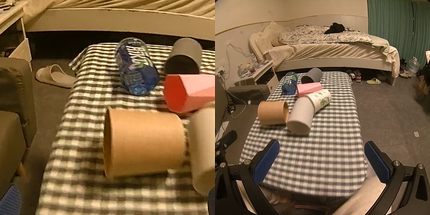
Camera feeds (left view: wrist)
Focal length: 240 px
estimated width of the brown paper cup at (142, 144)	8 centimetres.
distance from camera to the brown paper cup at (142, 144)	25 centimetres.
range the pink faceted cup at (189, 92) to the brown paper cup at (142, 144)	14 centimetres.
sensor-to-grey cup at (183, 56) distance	40 centimetres.
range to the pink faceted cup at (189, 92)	34 centimetres.
